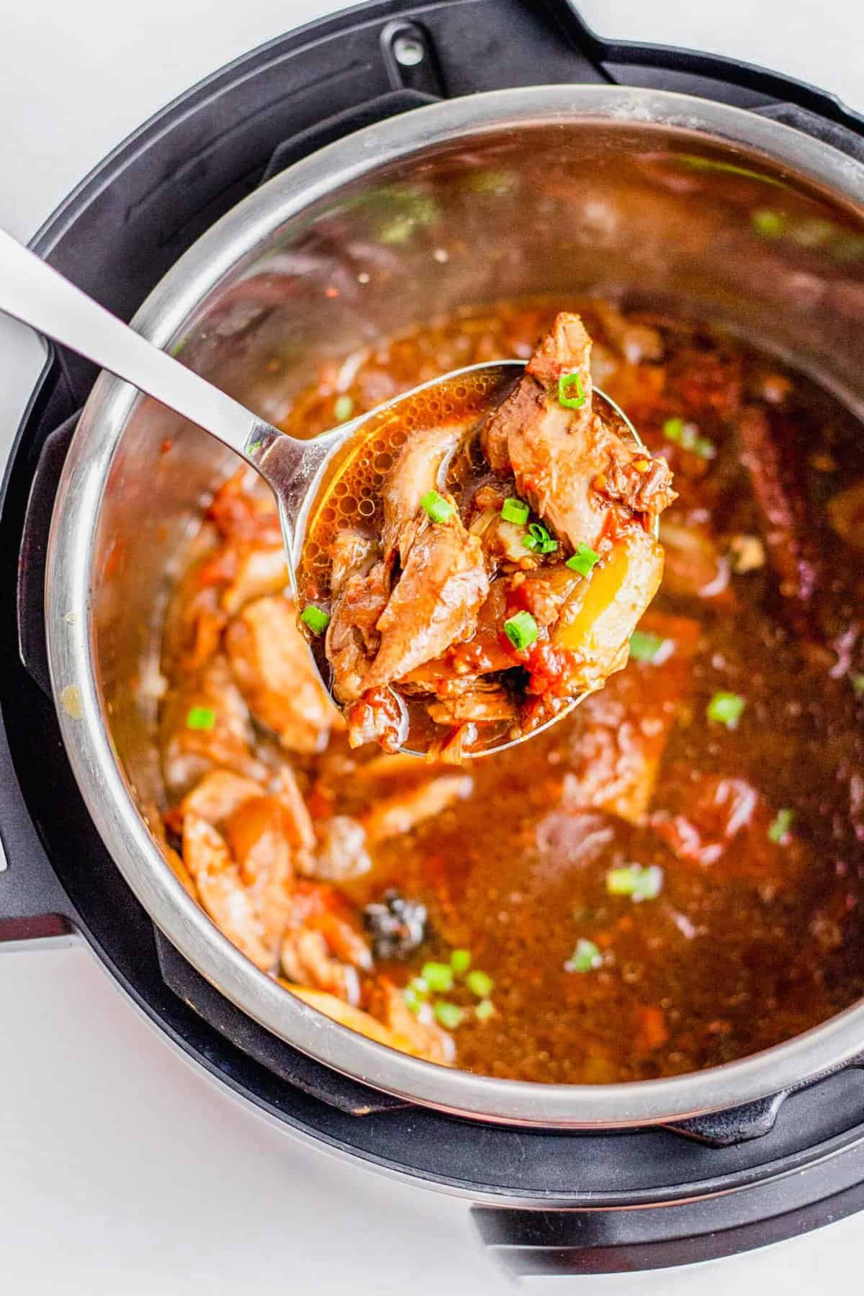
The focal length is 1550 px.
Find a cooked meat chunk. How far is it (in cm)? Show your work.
Location: (572, 446)
Endpoints: (530, 361), (605, 526)
Size in the image = sqrt((605 - 530)^2 + (526 - 361)^2) = 181 px
True size ≈ 4.3 cm
Distance from the camera = focal length * true size / size in the image = 1550 * 4.3 / 181 = 36.8 cm
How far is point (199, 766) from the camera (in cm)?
44.4
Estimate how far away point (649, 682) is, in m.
0.451
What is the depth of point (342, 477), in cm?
39.7
